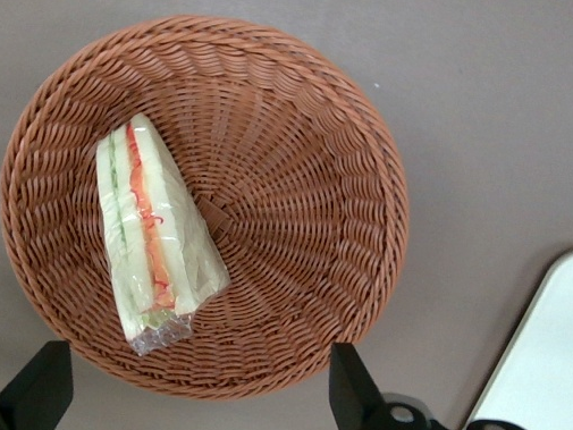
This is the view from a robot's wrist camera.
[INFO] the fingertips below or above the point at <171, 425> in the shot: above
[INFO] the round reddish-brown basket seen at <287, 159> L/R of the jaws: right
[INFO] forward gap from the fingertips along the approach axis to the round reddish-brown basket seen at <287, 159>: 185 mm
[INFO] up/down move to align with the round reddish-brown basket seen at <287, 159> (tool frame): up 60 mm
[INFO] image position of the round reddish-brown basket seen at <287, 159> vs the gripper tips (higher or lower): higher
